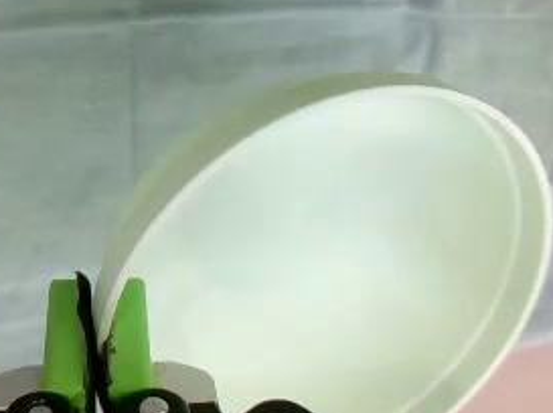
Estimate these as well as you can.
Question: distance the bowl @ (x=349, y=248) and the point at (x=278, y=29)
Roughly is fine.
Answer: 84 mm

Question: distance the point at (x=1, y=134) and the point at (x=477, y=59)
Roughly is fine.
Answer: 177 mm

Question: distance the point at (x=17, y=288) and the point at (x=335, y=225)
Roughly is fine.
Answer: 129 mm

